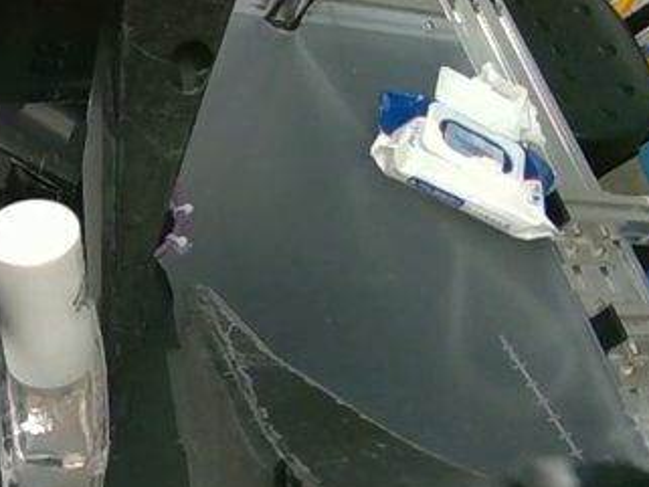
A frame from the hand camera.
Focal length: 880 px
Does the spot at (550, 51) appear closer to the camera than the bottle near (49, 417) in this picture?
A. No B. Yes
Answer:
A.
How far away from the viewer does the spot at (615, 89) sit?
A. 3240 millimeters B. 1164 millimeters C. 1942 millimeters D. 5407 millimeters
Answer:
B.
What's the depth to the spot at (146, 168)?
A. 690 millimeters B. 75 millimeters C. 329 millimeters D. 157 millimeters
Answer:
D.
depth of the spot at (607, 85)
A. 2137 millimeters B. 1164 millimeters
Answer:
B.
Work out whether the spot at (431, 409) or the spot at (312, 55) is the more distant one.
A. the spot at (431, 409) B. the spot at (312, 55)
Answer:
B.
